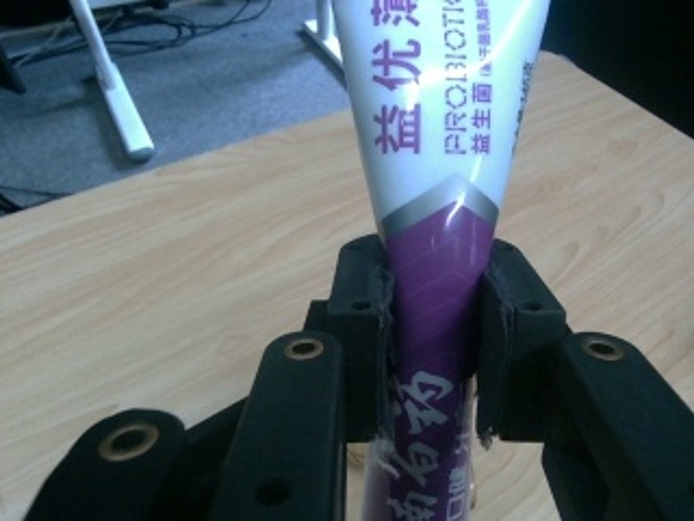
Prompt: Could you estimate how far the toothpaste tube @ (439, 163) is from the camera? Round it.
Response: 8 centimetres

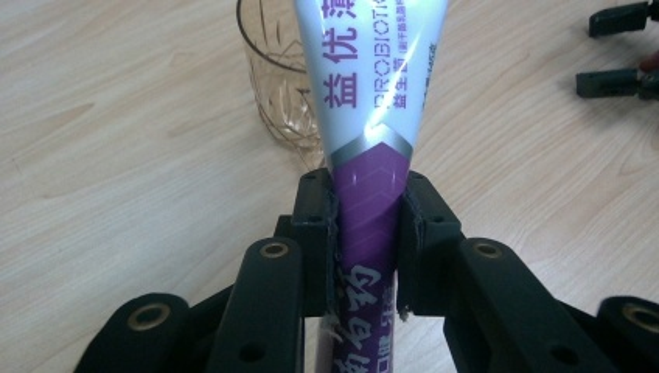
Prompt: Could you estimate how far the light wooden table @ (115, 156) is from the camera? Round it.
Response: 24 centimetres

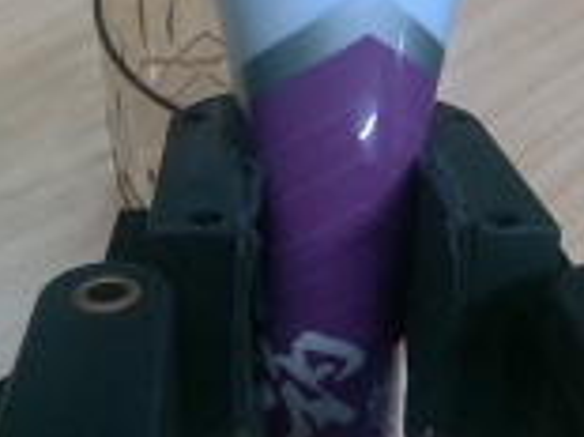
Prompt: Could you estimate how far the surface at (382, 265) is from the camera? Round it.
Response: 9 centimetres

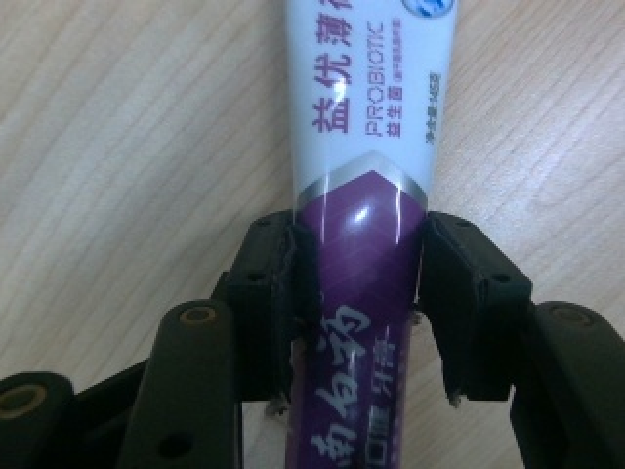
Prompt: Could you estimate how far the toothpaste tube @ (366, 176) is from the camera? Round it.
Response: 8 centimetres

